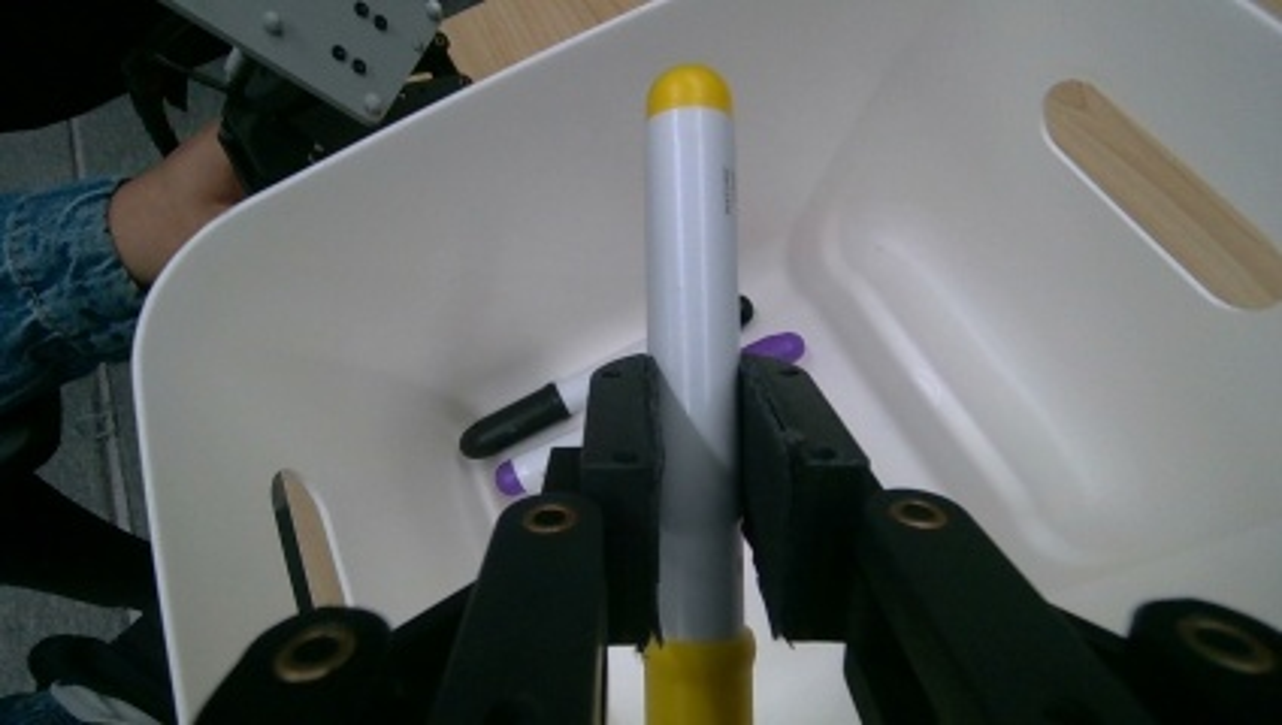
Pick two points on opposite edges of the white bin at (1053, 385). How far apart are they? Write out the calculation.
Real size: about 27.0 cm
Edges: (136, 384), (1206, 292)
Apparent size = sqrt((1206 - 136)^2 + (384 - 292)^2) = 1074 px
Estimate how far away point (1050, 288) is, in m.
0.224
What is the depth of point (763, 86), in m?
0.208
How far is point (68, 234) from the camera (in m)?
0.276
